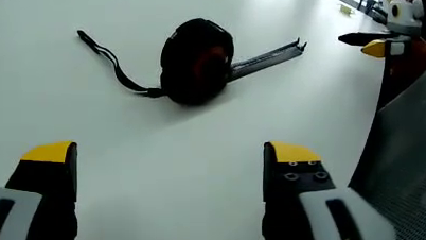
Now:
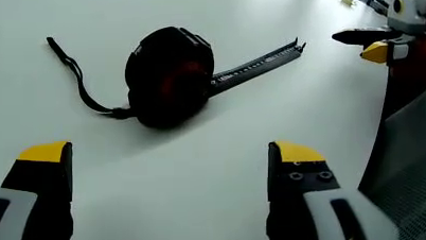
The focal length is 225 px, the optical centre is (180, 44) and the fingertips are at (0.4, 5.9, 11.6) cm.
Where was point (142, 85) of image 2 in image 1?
[176, 66]
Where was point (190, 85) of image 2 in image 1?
[214, 69]
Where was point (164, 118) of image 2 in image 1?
[193, 97]
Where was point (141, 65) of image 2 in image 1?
[176, 48]
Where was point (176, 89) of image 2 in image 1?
[203, 70]
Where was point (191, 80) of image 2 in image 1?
[215, 64]
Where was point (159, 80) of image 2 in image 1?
[192, 61]
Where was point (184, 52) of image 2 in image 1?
[212, 38]
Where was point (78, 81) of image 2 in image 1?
[114, 65]
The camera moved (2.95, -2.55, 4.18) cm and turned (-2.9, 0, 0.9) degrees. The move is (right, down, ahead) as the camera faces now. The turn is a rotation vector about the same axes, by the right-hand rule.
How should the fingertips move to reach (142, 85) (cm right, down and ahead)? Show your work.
Same point in image 1: (176, 66)
Lens distortion: small
Without the rotation = (176, 66) rotated by (2.9, 0, -0.9) degrees = (176, 55)
Parallax in x = 176 - 142 = 34 px
Pixels from centre = 176 - 180 = -4 px
Depth = (focal length * move right - pixels from centre * move ahead) / parallax = (225 * 2.95 - (-4) * 4.18) / 34 = (663.75 - (-16.72)) / 34 = 680.47 / 34 = 20.0 cm
Right of the camera = (x - centre x) * depth / focal length = (142 - 180) * 20.0 / 225 = -3.4 cm
Down from the camera = (y - centre y) * depth / focal length = (85 - 44) * 20.0 / 225 = 3.6 cm
Offset = (right, down, depth) - fingertips = (-3.4, 3.6, 20.0) - (0.4, 5.9, 11.6) = (-3.8, -2.3, 8.4) cm
Between the fingers? no
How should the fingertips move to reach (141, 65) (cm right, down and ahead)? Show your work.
Same point in image 1: (176, 48)
Lens distortion: small
Without the rotation = (176, 48) rotated by (2.9, 0, -0.9) degrees = (176, 37)
Parallax in x = 176 - 141 = 35 px
Pixels from centre = 176 - 180 = -4 px
Depth = (focal length * move right - pixels from centre * move ahead) / parallax = (225 * 2.95 - (-4) * 4.18) / 35 = (663.75 - (-16.72)) / 35 = 680.47 / 35 = 19.4 cm
Right of the camera = (x - centre x) * depth / focal length = (141 - 180) * 19.4 / 225 = -3.4 cm
Down from the camera = (y - centre y) * depth / focal length = (65 - 44) * 19.4 / 225 = 1.8 cm
Offset = (right, down, depth) - fingertips = (-3.4, 1.8, 19.4) - (0.4, 5.9, 11.6) = (-3.8, -4.1, 7.8) cm
Between the fingers? no
